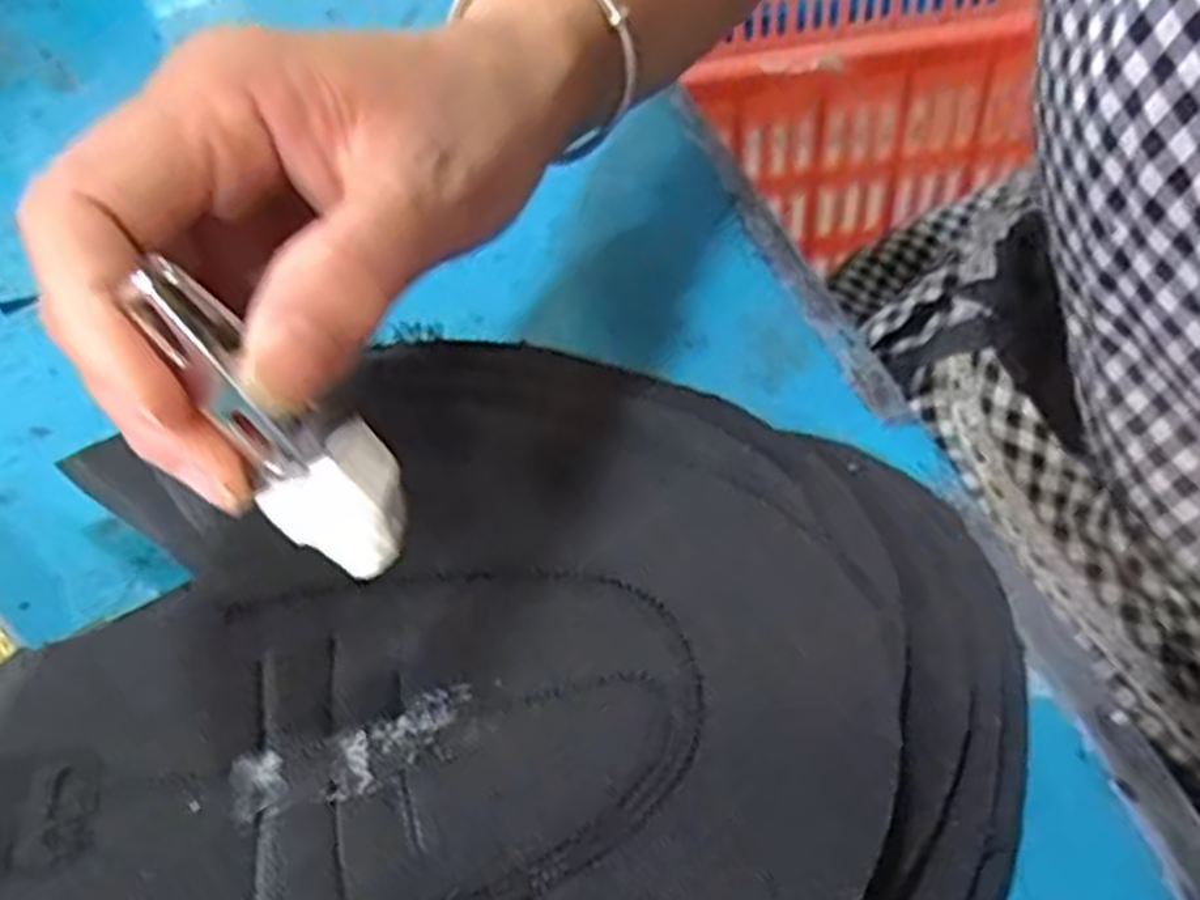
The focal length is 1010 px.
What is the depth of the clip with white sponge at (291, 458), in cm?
17.6
